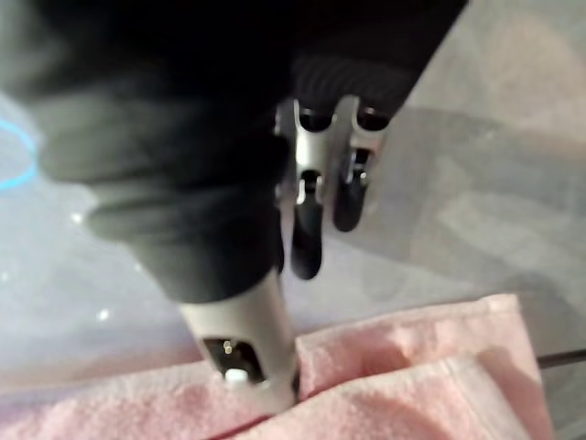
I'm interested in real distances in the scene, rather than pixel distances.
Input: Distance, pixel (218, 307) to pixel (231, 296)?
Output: 0.5 centimeters
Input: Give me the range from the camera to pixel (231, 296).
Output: 7.0 centimeters
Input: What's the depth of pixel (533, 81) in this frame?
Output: 12.4 centimeters
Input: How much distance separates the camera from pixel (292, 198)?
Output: 12.5 centimeters
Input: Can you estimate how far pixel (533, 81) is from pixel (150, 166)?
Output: 16.8 centimeters
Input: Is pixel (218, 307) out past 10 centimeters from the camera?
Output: no
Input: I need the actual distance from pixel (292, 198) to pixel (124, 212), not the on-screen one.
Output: 8.1 centimeters
